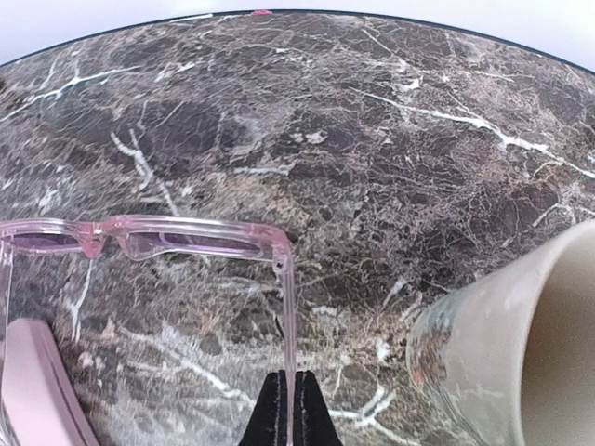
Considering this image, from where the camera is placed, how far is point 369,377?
0.614 feet

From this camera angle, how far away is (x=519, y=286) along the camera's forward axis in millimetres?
75

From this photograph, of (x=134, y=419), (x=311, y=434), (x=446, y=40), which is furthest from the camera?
(x=446, y=40)

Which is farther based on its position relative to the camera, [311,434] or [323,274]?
[323,274]

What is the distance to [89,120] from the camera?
277 millimetres

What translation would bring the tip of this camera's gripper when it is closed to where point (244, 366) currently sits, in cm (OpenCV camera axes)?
(-3.0, 4.3, 10.2)

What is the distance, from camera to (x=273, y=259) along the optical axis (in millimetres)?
217

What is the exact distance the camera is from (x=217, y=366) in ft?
0.646

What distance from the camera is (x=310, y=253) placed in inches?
8.53

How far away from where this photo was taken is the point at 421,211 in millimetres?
219

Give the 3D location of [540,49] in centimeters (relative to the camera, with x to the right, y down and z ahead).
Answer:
(31.6, -21.8, 27.1)

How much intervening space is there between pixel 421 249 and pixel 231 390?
163 mm

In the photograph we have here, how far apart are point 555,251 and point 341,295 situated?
148mm

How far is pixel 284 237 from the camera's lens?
0.726ft

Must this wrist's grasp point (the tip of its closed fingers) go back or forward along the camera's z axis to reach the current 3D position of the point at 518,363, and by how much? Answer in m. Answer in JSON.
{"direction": "back", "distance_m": 0.032}

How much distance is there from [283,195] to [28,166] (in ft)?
0.961

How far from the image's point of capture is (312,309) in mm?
204

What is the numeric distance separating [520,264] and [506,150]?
7.72 inches

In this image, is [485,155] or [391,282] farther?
[485,155]

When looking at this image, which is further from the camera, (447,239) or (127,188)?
(127,188)

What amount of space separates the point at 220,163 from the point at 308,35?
6.52 inches

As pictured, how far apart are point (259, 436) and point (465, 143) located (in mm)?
259

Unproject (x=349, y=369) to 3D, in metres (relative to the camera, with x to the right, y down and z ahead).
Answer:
(0.039, 0.094, 0.190)

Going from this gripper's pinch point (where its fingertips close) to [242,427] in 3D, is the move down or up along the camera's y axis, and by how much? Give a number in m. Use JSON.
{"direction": "down", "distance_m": 0.085}

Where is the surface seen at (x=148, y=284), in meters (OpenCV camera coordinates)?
(-0.104, 0.045, 0.219)

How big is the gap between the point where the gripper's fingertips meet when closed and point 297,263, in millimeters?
124

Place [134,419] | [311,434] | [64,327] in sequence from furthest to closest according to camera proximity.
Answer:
[64,327], [134,419], [311,434]
